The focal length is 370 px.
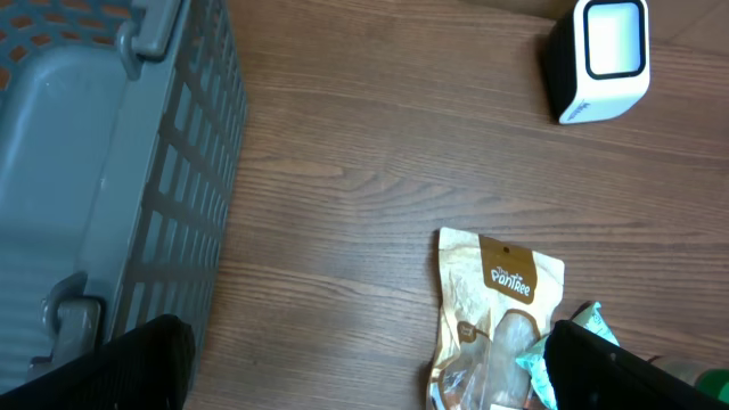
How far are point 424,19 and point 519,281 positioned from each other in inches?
13.43

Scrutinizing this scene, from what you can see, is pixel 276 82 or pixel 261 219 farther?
pixel 276 82

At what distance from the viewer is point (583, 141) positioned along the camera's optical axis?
459 mm

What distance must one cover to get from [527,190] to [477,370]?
213 millimetres

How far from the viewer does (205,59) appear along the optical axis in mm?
231

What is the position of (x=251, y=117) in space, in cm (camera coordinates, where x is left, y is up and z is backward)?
(13.3, 10.2, -42.5)

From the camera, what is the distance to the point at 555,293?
0.41 m

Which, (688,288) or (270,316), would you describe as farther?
(688,288)

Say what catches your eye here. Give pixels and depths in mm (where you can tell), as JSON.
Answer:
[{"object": "grey basket", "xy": [103, 171]}, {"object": "white scanner", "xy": [603, 57], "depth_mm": 400}]

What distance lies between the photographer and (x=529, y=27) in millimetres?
485

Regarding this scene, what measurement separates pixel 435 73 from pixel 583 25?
0.16m

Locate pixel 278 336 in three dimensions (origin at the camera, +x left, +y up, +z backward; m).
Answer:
(0.091, -0.134, -0.380)

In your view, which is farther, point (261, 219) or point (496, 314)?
point (261, 219)

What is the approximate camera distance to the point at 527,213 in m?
0.43

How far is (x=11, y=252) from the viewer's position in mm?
364

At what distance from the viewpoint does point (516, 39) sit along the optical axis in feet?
1.57

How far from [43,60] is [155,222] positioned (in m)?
0.37

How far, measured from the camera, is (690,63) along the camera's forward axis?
0.50 meters
